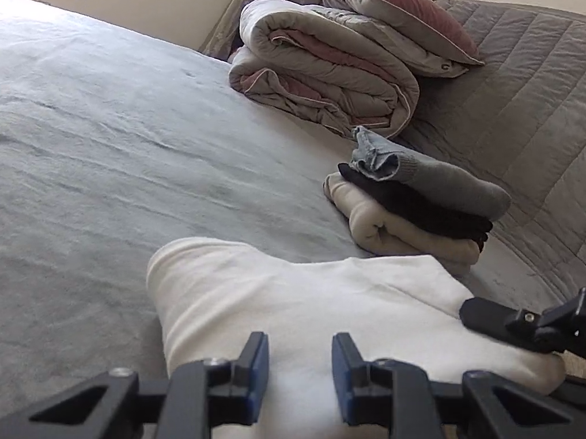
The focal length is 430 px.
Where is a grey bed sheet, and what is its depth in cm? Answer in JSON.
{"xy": [25, 148], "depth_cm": 33.6}
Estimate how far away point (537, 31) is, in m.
0.998
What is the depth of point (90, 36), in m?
0.911
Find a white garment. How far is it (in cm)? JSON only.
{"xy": [377, 229], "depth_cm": 50.8}
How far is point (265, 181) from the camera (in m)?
0.540
